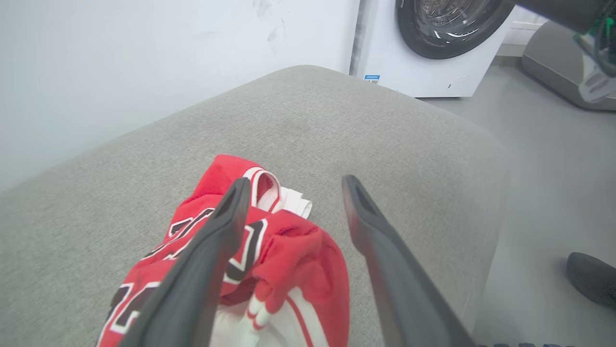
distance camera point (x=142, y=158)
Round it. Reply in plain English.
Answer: Looking through the camera, point (x=142, y=158) is about 32 centimeters away.
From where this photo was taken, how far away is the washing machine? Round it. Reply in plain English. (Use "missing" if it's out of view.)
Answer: The washing machine lies at roughly 107 centimeters from the camera.
